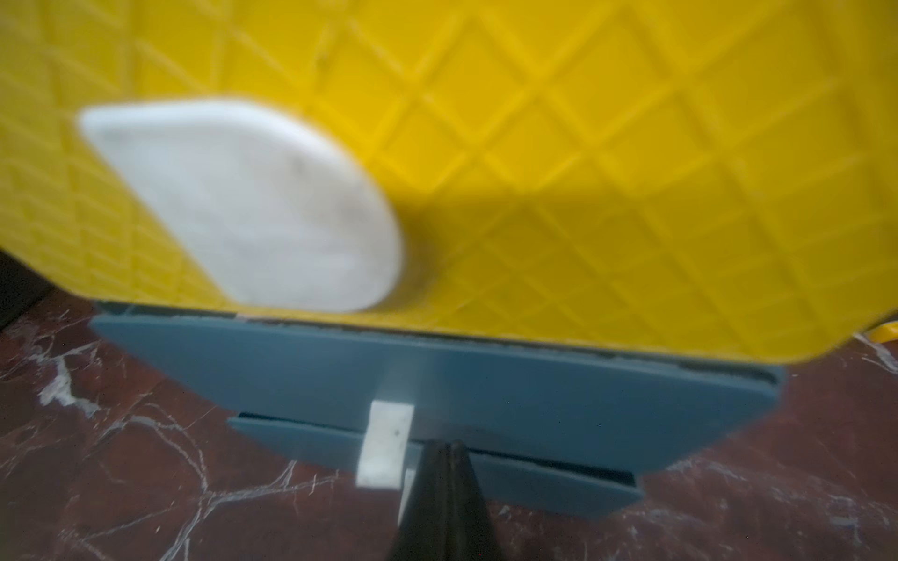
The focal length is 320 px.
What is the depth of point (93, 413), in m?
0.240
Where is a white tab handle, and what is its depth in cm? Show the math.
Location: (387, 438)
Edges: (362, 441), (406, 449)
Apparent size = √((406 − 362)² + (449 − 441)²) = 45 px
Actual size ≈ 1.3 cm
Depth = focal length × actual size ÷ apparent size = 320 × 1.3 ÷ 45 = 9.2 cm
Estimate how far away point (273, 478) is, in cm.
19.9
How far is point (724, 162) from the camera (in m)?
0.037
